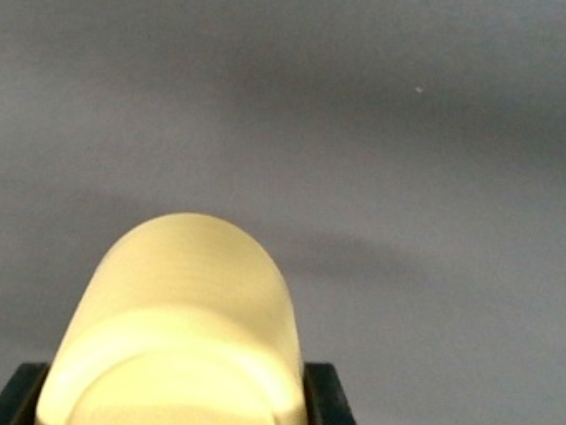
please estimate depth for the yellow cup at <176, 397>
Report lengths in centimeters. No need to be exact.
12 centimeters.

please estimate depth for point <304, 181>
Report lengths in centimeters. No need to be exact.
30 centimeters.

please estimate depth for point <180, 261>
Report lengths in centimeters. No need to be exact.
15 centimeters.

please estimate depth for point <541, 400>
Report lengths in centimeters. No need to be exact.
33 centimeters.

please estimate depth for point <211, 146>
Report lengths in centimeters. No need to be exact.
30 centimeters.

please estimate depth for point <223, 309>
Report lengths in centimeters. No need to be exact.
13 centimeters.

